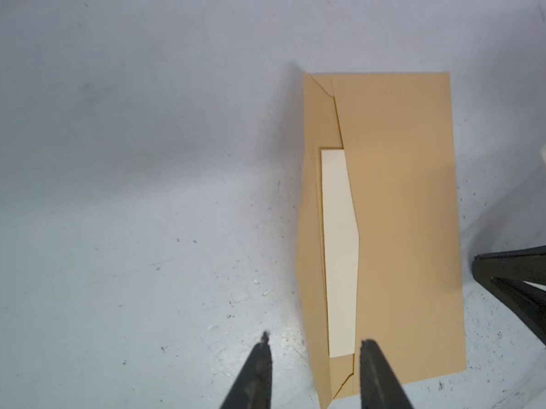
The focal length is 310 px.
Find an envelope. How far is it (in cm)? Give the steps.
Position in the image: (383, 116)
Opposite edges: (297, 243), (458, 234)
Size in pixels = √((458 - 297)² + (243 - 234)²) = 161 px
Actual size ≈ 12.2 cm
Depth = focal length × actual size / size in pixels = 310 × 12.2 / 161 = 23.5 cm
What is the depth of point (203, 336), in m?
0.200
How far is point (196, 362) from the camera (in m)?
0.200
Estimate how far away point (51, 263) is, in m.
0.182
